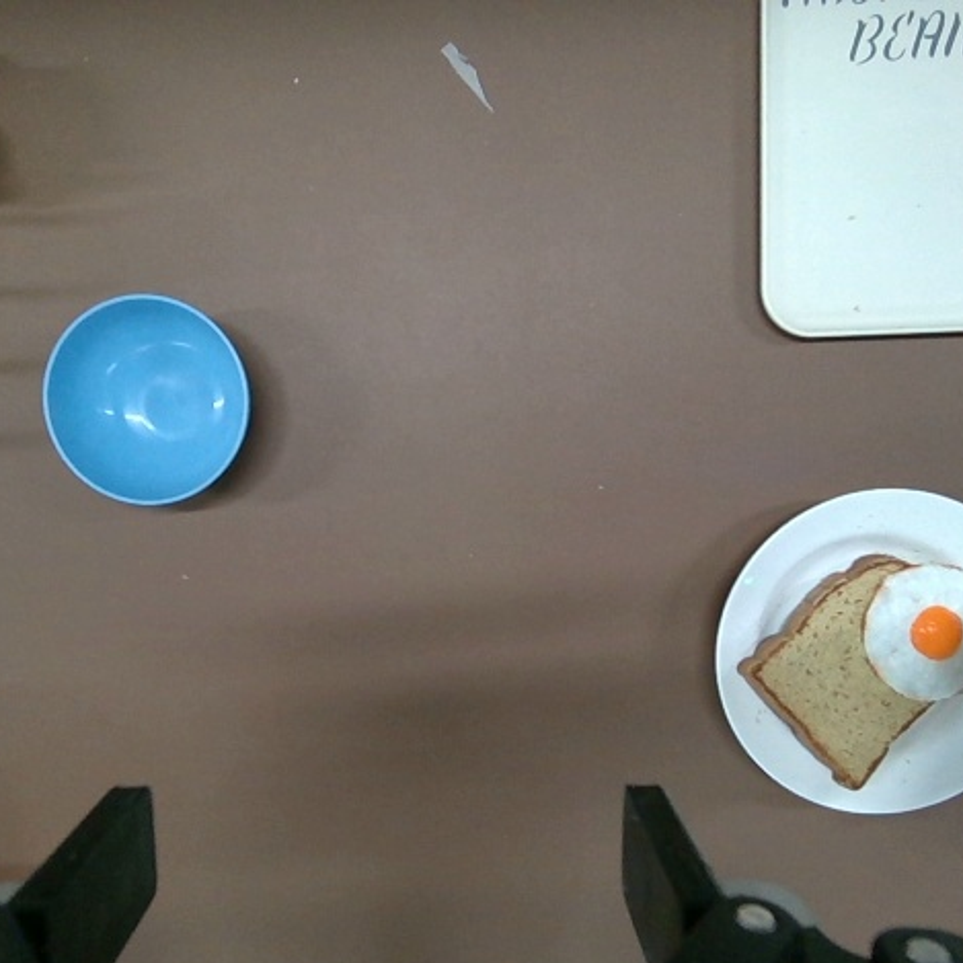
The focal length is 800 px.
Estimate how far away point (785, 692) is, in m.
0.530
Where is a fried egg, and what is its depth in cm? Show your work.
Position in the image: (929, 633)
Edges: (910, 697), (944, 566)
Size in pixels = √((944 − 910)² + (697 − 566)²) = 135 px
Physical size ≈ 8.9 cm
Distance = focal length × physical size ÷ size in pixels = 800 × 8.9 ÷ 135 = 52.7 cm
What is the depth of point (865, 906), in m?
0.571
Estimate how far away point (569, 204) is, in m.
0.535
